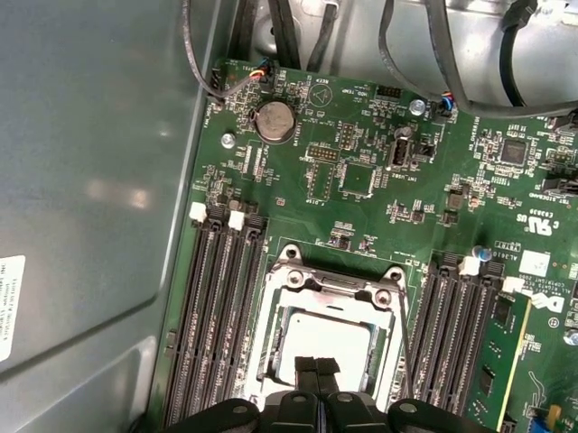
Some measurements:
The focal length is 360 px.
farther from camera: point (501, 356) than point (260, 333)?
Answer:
No
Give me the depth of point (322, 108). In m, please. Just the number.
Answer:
0.189
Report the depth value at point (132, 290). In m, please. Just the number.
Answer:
0.164
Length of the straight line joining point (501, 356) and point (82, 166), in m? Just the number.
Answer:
0.186
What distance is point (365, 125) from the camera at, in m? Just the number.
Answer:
0.187
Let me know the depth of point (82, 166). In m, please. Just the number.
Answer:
0.114
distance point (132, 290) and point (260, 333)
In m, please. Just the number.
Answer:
0.070
